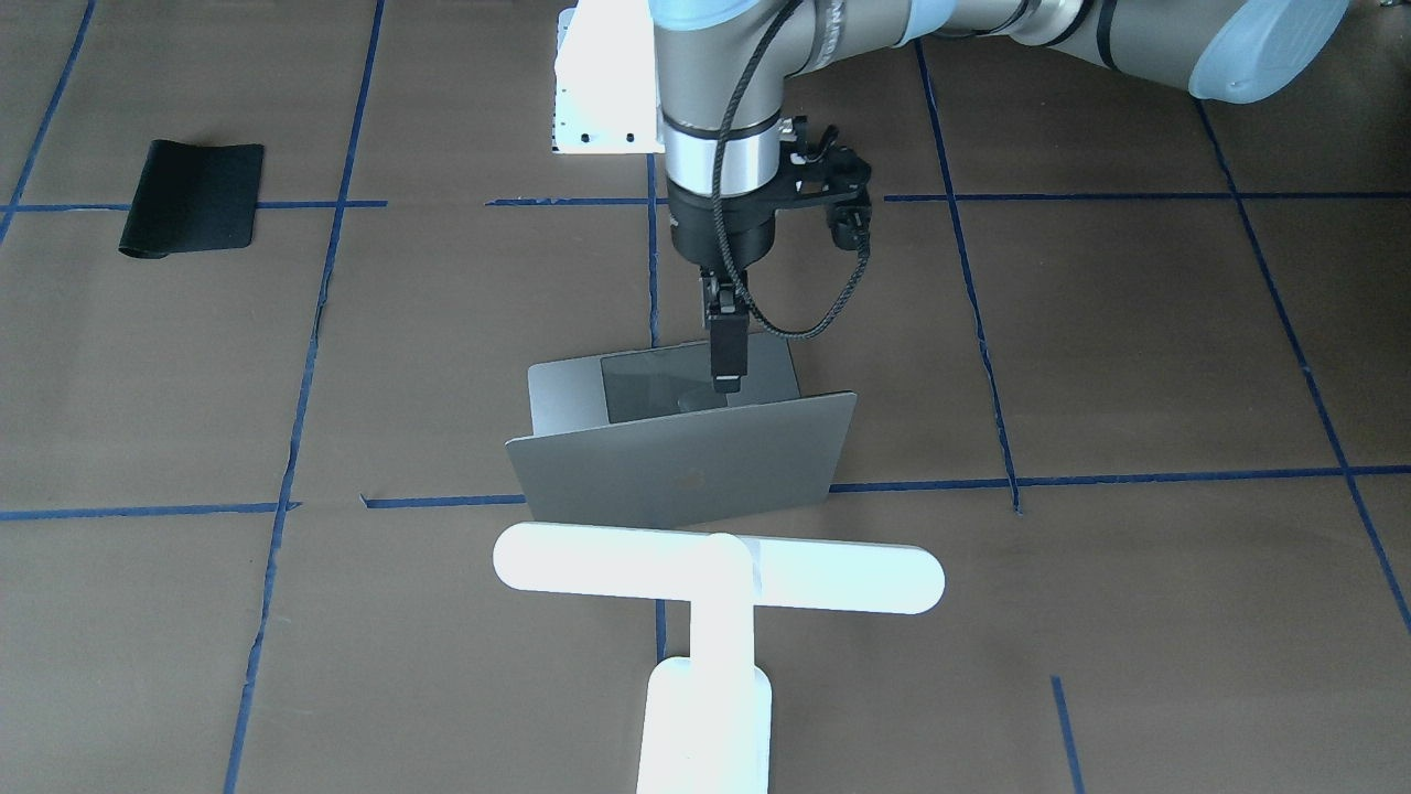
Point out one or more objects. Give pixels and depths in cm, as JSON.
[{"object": "grey laptop", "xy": [707, 432], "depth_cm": 66.4}, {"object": "white desk lamp", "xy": [707, 719], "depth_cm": 42.2}]
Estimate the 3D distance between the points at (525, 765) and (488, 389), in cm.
40.0
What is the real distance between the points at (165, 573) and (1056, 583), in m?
0.928
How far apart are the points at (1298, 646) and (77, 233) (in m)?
1.473
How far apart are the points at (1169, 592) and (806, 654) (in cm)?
39.9
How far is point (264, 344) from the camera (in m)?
0.888
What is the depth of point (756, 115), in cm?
43.8
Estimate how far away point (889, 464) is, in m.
0.861
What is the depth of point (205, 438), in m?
0.841
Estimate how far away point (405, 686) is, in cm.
74.8
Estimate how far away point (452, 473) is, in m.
0.840
